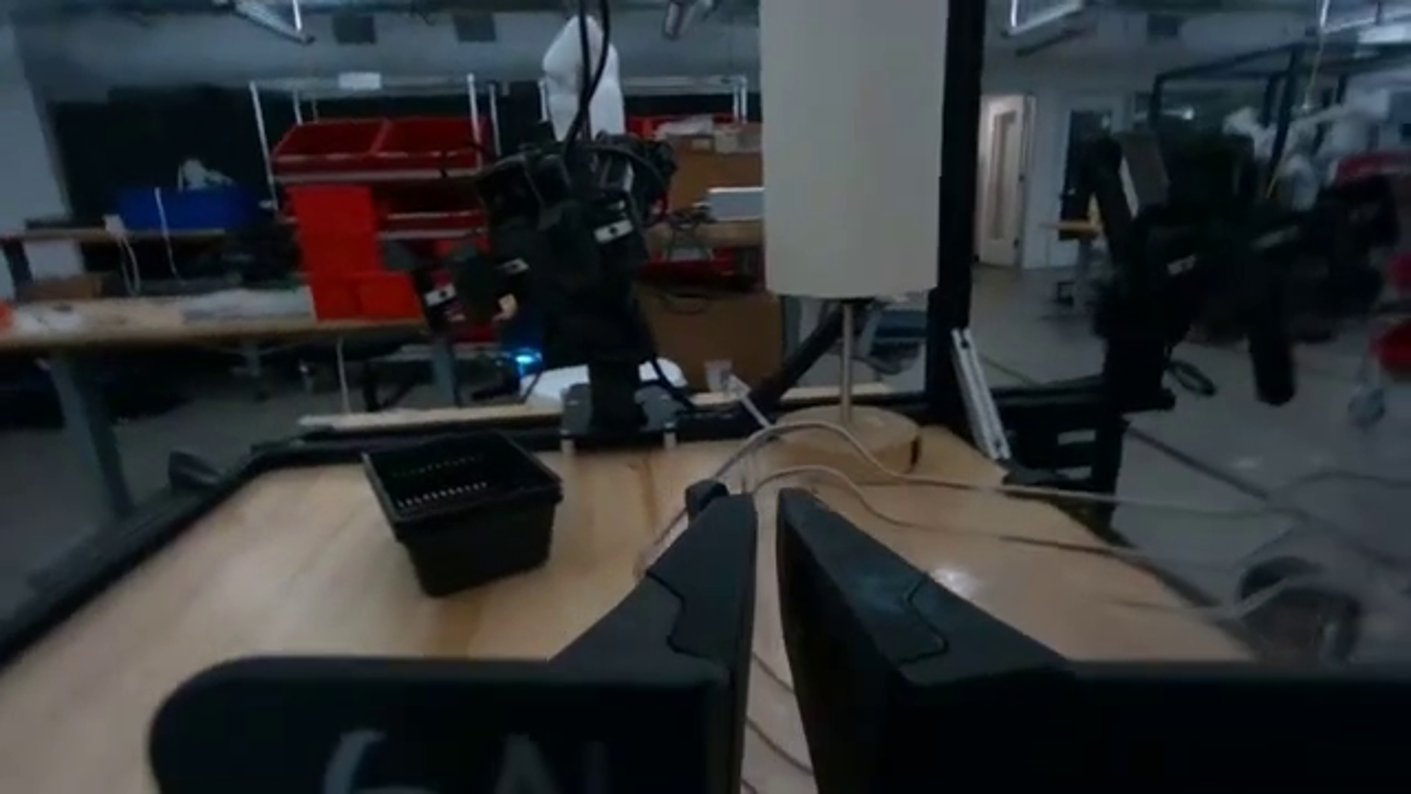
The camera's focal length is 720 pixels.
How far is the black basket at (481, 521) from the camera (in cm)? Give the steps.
Real size ≈ 11.4 cm
Edges: (393, 528), (557, 477)
Size in pixels = sqrt((557 - 393)^2 + (528 - 477)^2) = 172 px
Depth = focal length * real size / size in pixels = 720 * 11.4 / 172 = 47.7 cm
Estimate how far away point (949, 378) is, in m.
0.760
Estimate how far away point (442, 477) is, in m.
0.606
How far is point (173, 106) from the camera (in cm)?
432.8
